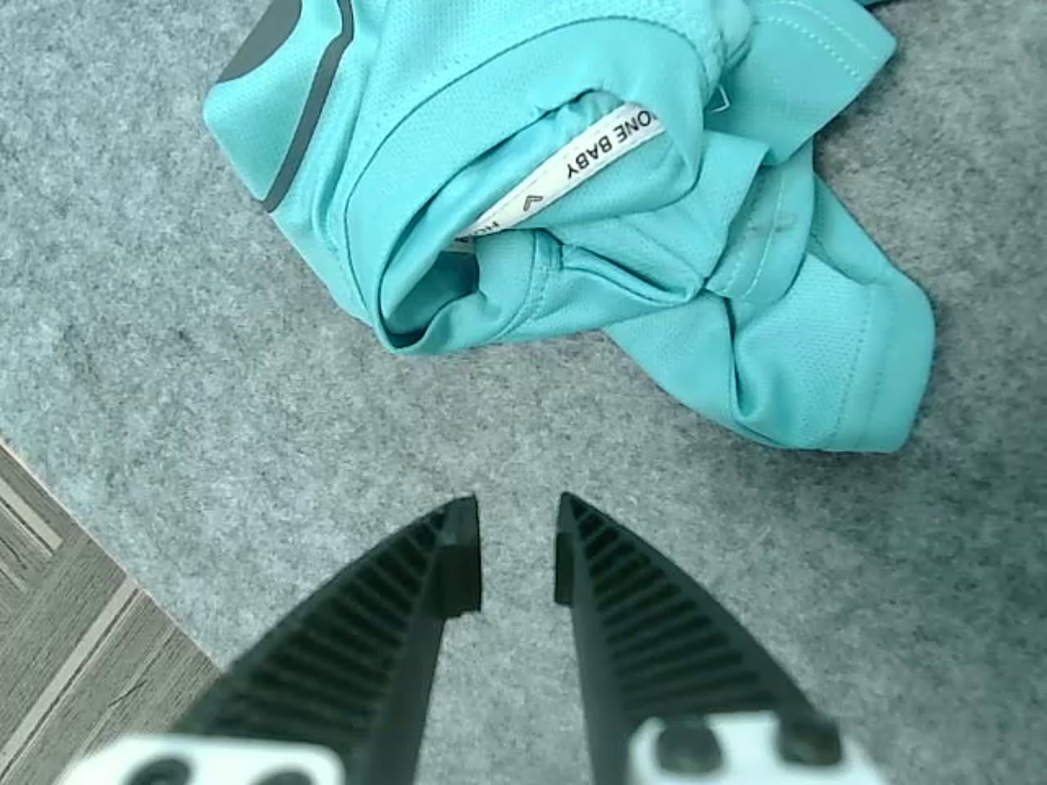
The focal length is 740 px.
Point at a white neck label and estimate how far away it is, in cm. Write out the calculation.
Location: (630, 126)
Edges: (459, 235), (651, 113)
Size in pixels = √((651 - 459)² + (235 - 113)²) = 227 px
Physical size ≈ 5.2 cm
Distance from the camera = focal length × physical size / size in pixels = 740 × 5.2 / 227 = 17.0 cm
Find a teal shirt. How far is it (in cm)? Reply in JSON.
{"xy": [380, 121], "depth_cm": 18.3}
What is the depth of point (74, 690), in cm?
103.8
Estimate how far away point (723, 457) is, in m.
0.21
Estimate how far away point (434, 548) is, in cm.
11.8
